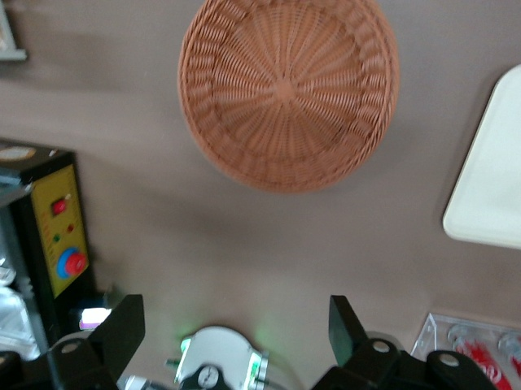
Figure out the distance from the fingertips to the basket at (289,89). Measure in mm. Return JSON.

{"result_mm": 368}

